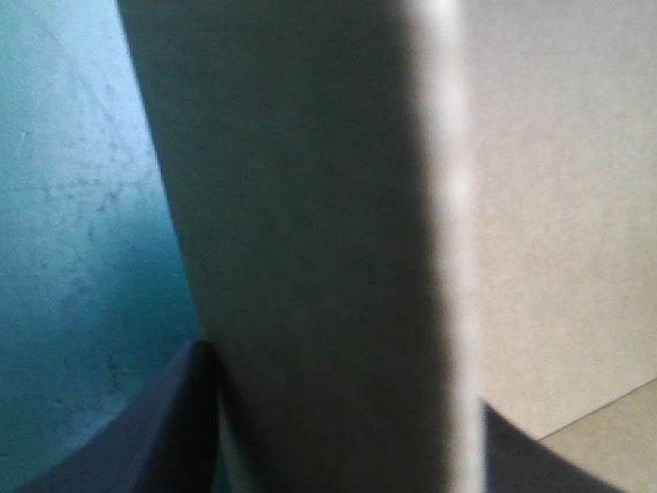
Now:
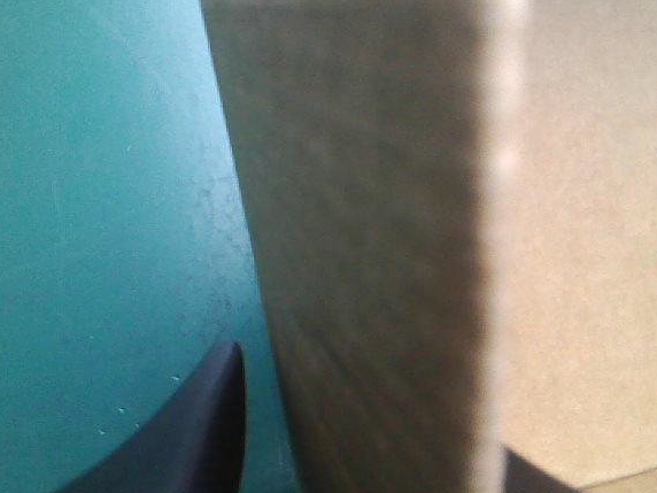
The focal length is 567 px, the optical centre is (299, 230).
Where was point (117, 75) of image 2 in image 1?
[18, 52]
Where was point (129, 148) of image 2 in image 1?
[24, 137]
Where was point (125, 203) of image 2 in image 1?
[13, 199]
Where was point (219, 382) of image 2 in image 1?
on the gripper
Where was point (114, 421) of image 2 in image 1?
out of view
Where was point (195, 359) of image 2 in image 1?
[83, 381]
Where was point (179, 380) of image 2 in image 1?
[61, 406]
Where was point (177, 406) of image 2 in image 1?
on the gripper
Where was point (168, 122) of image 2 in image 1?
[74, 115]
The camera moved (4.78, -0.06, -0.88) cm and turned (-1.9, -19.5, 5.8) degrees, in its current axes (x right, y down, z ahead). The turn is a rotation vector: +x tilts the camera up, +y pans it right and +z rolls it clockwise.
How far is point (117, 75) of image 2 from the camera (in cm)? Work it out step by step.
In image 1: (18, 52)
Lens distortion: small
Without the rotation = (18, 52) rotated by (1.9, 19.5, -5.8) degrees = (214, 68)
Shift in x = 214 - 117 = 97 px
Pixels from centre = 214 - 299 = -85 px
Depth = (focal length * move right - pixels from centre * move ahead) / shift = (567 * 4.78 - (-85) * (-0.88)) / 97 = (2710.26 - 74.8) / 97 = 2635.46 / 97 = 27.2 cm
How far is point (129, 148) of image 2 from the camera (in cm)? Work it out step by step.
In image 1: (24, 137)
Lens distortion: small
Without the rotation = (24, 137) rotated by (1.9, 19.5, -5.8) degrees = (227, 144)
Shift in x = 227 - 129 = 98 px
Pixels from centre = 227 - 299 = -72 px
Depth = (focal length * move right - pixels from centre * move ahead) / shift = (567 * 4.78 - (-72) * (-0.88)) / 98 = (2710.26 - 63.36) / 98 = 2646.9 / 98 = 27.0 cm
